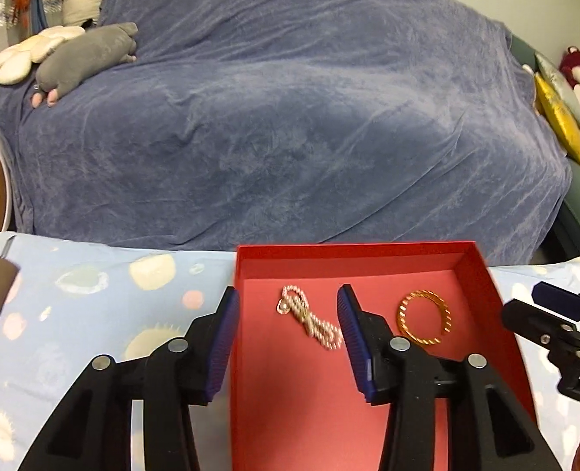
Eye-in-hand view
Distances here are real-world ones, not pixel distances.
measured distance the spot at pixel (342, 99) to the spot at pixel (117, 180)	63.5 cm
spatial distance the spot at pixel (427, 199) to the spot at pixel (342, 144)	28.7 cm
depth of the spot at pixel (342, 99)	57.5 cm
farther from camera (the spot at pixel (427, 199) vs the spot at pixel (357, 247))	the spot at pixel (427, 199)
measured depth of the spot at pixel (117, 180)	63.0 cm
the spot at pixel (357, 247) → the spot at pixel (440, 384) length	16.5 cm
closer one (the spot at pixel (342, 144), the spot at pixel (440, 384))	the spot at pixel (440, 384)
